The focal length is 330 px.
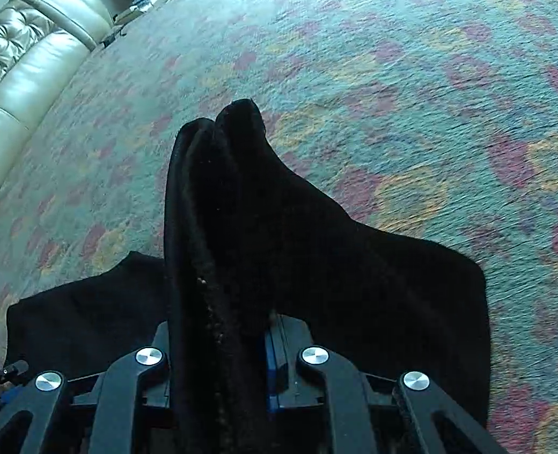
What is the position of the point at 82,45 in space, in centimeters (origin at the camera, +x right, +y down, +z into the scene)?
(-98.4, -94.3, 129.1)

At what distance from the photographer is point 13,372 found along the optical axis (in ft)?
0.940

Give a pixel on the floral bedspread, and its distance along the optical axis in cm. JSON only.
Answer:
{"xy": [474, 77], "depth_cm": 34.0}

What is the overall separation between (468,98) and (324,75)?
0.704 feet

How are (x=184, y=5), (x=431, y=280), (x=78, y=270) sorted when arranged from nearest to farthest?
(x=431, y=280)
(x=78, y=270)
(x=184, y=5)

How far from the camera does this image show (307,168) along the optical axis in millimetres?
371

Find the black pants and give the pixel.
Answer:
(227, 250)

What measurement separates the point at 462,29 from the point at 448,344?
458 millimetres

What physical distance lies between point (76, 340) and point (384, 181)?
1.344ft

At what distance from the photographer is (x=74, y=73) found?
1245mm

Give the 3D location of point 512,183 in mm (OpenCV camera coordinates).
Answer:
(228, -39, 260)

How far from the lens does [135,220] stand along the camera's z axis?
45.2 cm

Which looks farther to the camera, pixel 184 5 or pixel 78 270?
pixel 184 5

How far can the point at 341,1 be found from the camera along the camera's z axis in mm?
570

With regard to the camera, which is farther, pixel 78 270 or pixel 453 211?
pixel 78 270

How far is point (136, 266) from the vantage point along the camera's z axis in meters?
0.370

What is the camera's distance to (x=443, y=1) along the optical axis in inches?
17.53

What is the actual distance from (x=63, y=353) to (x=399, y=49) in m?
0.635

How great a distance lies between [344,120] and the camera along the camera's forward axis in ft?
1.274
